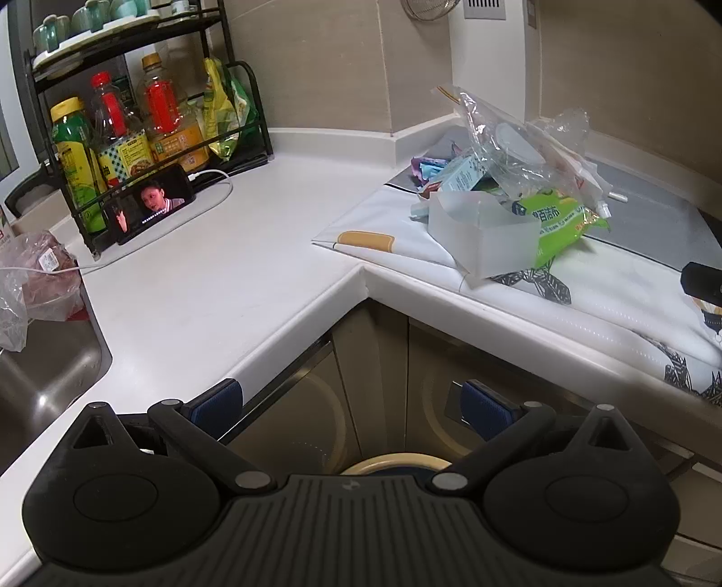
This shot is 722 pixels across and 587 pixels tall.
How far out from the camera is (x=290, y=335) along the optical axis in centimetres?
27.9

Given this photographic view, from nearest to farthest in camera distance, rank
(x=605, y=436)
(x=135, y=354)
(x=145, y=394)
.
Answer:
(x=605, y=436)
(x=145, y=394)
(x=135, y=354)

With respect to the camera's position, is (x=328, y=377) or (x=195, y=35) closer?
(x=328, y=377)

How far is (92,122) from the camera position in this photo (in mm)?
375

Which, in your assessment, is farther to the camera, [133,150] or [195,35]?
[195,35]

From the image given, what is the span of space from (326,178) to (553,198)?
1.133ft

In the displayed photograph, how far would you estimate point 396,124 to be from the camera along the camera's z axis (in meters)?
0.470

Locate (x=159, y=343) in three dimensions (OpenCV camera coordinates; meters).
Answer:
(-0.183, 0.038, 0.277)

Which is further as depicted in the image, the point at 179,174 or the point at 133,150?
the point at 179,174

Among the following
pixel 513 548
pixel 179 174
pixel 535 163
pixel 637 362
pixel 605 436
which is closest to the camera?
pixel 513 548

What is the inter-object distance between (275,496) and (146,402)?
0.236m

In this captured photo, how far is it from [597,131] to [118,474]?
836 mm

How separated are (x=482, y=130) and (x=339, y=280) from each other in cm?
24.8

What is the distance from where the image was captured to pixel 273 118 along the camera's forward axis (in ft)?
1.983

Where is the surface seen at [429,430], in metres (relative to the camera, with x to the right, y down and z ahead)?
(0.115, 0.196, 0.482)

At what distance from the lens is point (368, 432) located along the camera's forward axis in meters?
0.520

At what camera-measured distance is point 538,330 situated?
0.763ft

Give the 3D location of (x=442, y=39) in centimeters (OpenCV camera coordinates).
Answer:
(16.1, -48.4, 46.3)

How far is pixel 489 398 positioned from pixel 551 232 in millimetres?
221

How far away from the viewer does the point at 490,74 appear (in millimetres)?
487

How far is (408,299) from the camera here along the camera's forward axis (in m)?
0.302

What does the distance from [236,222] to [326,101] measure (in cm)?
26.8

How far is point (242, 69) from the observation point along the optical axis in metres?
0.532
